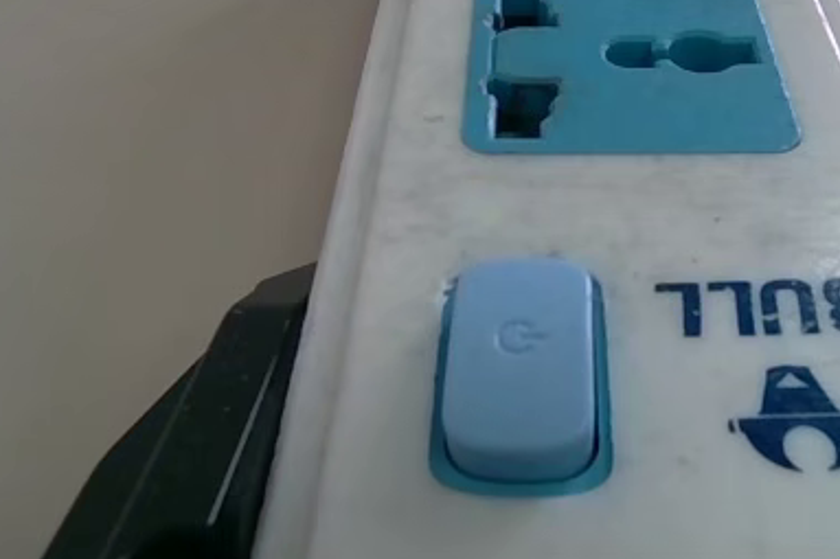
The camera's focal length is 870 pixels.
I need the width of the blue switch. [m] 0.012m.
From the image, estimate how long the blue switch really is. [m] 0.018m.
